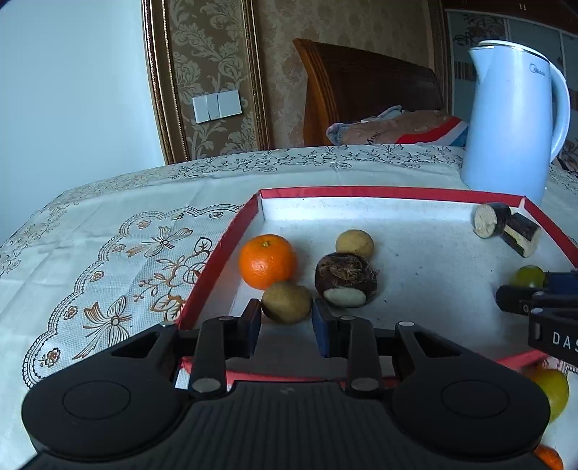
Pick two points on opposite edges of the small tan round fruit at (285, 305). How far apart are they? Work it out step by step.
Physical span ≈ 2.4 cm
Opposite edges: (280, 322), (292, 283)
Apparent span = sqrt((292 - 280)^2 + (322 - 283)^2) = 41 px
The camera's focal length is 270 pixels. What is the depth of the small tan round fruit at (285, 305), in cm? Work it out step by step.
Depth = focal length * physical span / apparent span = 270 * 2.4 / 41 = 15.8 cm
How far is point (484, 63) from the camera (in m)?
0.228
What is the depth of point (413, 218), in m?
0.257
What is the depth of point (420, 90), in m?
1.655
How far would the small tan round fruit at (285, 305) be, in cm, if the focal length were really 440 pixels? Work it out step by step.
Depth = focal length * physical span / apparent span = 440 * 2.4 / 41 = 25.8 cm
